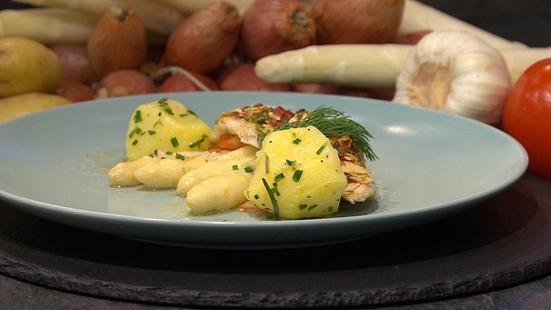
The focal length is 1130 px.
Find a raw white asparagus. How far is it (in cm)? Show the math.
Location: (336, 65)
Edges: (255, 67), (402, 64)
Apparent size = sqrt((402 - 255)**2 + (67 - 64)**2) = 147 px
True size ~ 9.5 cm
Distance from the camera = focal length * true size / apparent size = 1130 * 9.5 / 147 = 73.0 cm
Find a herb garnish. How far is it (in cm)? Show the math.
Location: (332, 127)
Edges: (258, 135), (372, 135)
Apparent size = 372 - 258 = 114 px
True size ~ 5.4 cm
Distance from the camera = focal length * true size / apparent size = 1130 * 5.4 / 114 = 53.5 cm
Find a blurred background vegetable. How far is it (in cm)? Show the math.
Location: (116, 41)
Edges: (99, 76), (133, 10)
Apparent size = sqrt((133 - 99)**2 + (76 - 10)**2) = 74 px
True size ~ 5.1 cm
Distance from the camera = focal length * true size / apparent size = 1130 * 5.1 / 74 = 77.9 cm
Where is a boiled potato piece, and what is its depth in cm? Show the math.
Location: (297, 175)
Edges: (250, 182), (342, 170)
Apparent size = sqrt((342 - 250)**2 + (182 - 170)**2) = 93 px
True size ~ 4.1 cm
Distance from the camera = focal length * true size / apparent size = 1130 * 4.1 / 93 = 49.8 cm
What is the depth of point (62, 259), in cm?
48.9
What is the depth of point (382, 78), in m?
0.733
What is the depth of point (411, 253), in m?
0.494
